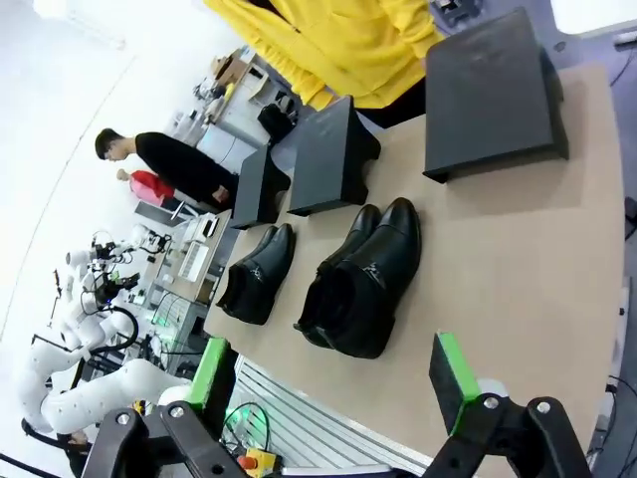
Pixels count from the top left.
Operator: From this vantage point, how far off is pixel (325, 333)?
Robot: ~50.9 centimeters
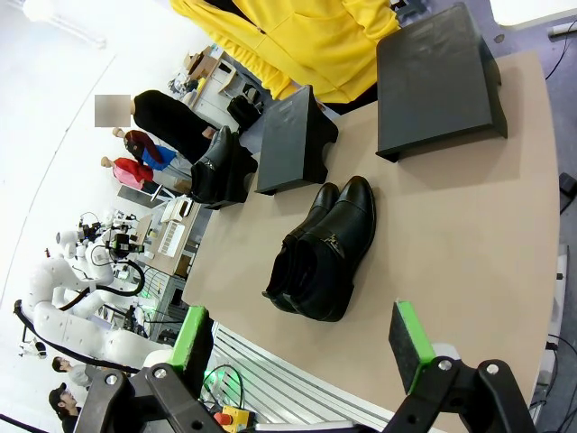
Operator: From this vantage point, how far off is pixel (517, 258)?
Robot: ~32.9 centimeters
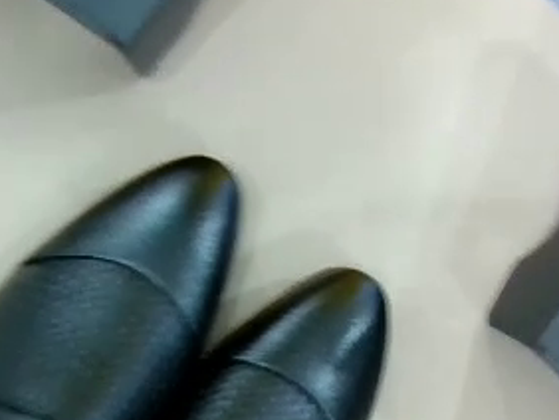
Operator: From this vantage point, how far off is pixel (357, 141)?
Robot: ~35.9 centimeters
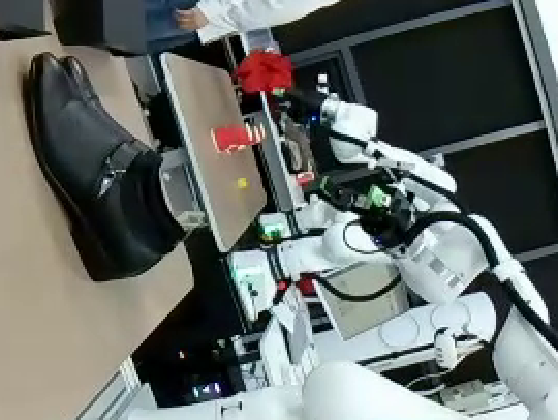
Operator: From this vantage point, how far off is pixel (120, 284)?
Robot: ~92.1 centimeters
